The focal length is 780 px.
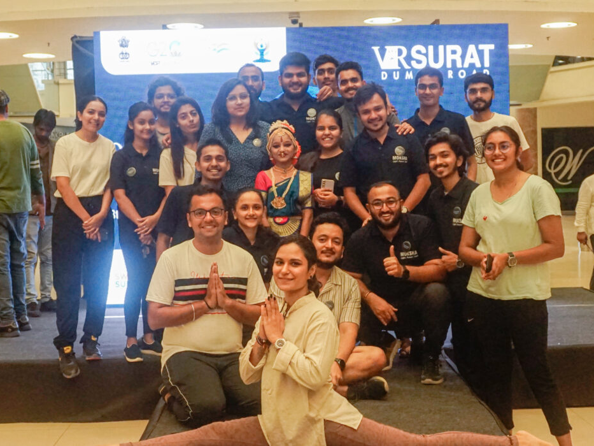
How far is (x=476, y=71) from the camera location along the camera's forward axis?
6.42 metres

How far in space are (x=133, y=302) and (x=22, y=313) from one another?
1486 mm

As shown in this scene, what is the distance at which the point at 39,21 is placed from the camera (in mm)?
8485

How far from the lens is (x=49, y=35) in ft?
30.5

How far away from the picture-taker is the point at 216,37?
656cm

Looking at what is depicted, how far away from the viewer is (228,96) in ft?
15.2

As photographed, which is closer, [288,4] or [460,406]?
[460,406]

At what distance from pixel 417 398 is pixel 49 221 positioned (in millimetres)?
4367

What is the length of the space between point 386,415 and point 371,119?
1685 mm

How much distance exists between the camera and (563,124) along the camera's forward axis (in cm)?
2136

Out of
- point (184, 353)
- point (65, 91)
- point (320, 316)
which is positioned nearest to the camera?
point (320, 316)

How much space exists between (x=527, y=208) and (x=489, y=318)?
544 millimetres

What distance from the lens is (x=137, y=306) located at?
4.67 metres

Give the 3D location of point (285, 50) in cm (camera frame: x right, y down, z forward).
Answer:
(-10, -146, 658)

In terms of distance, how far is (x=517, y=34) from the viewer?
9.84 meters

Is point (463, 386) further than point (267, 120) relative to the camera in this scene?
No

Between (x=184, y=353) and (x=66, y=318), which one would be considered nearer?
(x=184, y=353)

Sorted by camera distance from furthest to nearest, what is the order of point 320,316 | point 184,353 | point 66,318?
point 66,318 > point 184,353 > point 320,316

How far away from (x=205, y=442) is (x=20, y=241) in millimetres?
2931

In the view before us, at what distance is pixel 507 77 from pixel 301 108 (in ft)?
7.35

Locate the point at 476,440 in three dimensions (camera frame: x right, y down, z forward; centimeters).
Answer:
(69, 84, 298)

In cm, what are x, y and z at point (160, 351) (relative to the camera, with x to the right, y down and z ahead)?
(-82, 78, 472)

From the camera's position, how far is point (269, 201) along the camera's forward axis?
175 inches
